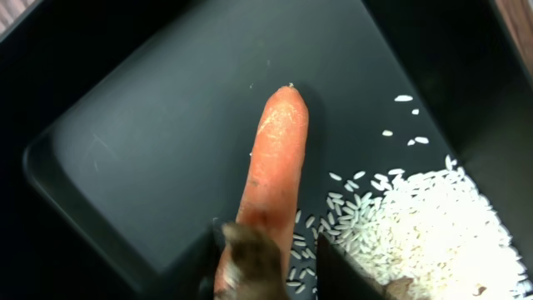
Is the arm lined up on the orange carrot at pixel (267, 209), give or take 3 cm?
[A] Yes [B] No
A
